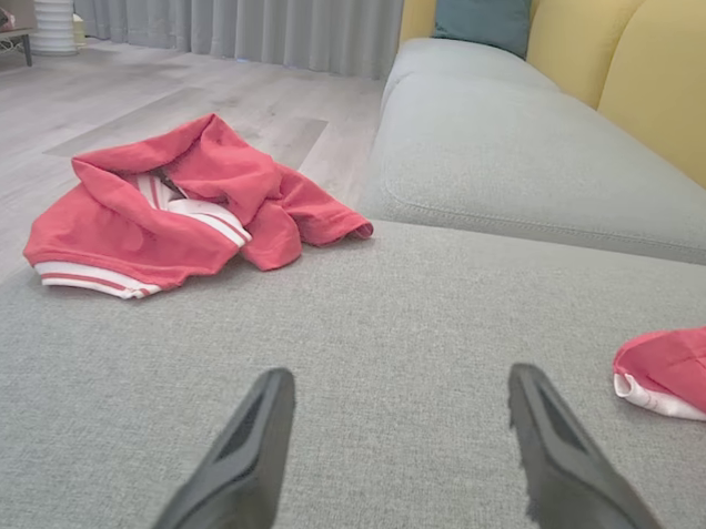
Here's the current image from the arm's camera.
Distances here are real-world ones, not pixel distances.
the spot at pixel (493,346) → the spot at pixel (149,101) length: 2438 millimetres
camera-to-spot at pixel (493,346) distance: 322 millimetres
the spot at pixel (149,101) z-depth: 2452 millimetres
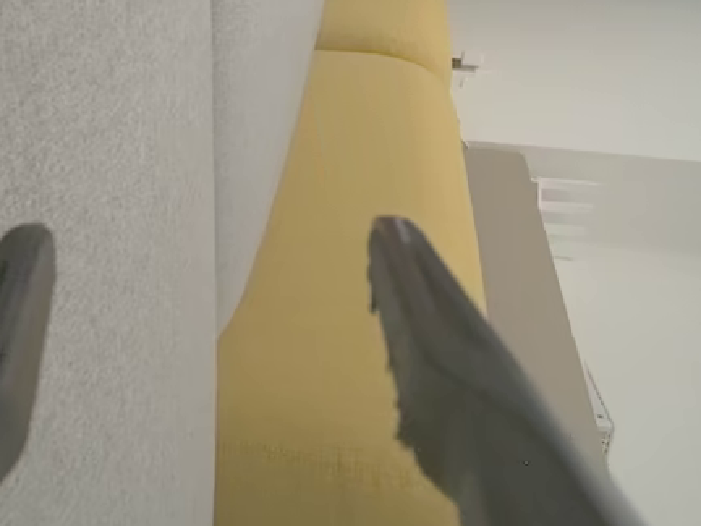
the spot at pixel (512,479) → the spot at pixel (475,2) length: 3190 millimetres
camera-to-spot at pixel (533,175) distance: 2177 millimetres
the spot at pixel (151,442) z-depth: 352 millimetres
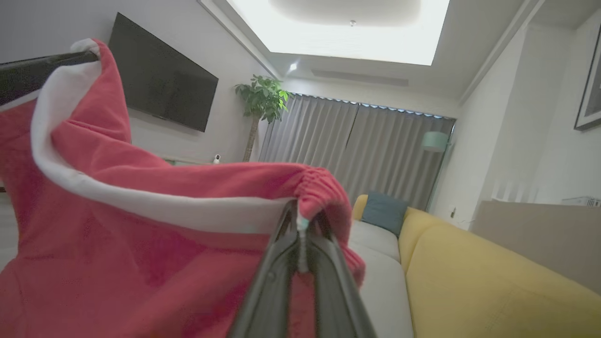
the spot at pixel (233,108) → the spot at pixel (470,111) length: 3099 millimetres
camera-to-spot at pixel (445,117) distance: 3386 millimetres
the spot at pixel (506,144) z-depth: 1518 millimetres
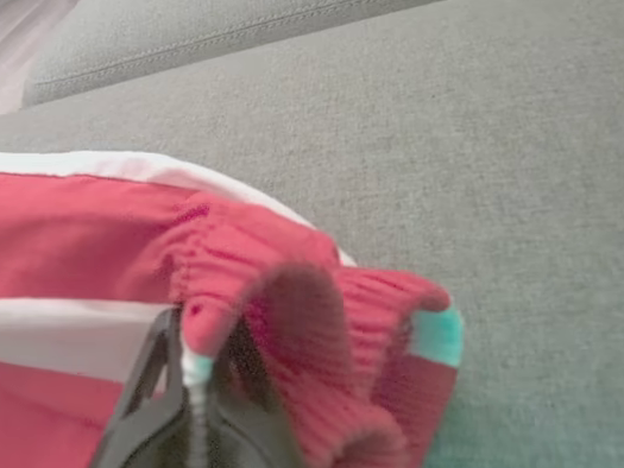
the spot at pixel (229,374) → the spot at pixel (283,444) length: 16 millimetres
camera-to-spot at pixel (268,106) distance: 284 millimetres
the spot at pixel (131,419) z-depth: 75 millimetres
